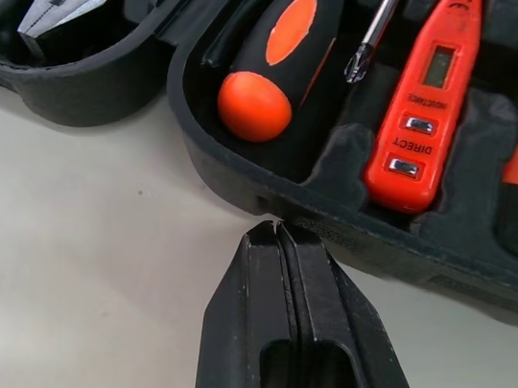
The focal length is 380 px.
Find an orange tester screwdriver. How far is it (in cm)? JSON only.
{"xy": [423, 99], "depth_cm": 10.0}
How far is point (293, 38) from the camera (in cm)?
10.2
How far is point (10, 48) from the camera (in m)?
0.104
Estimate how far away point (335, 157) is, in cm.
9.6
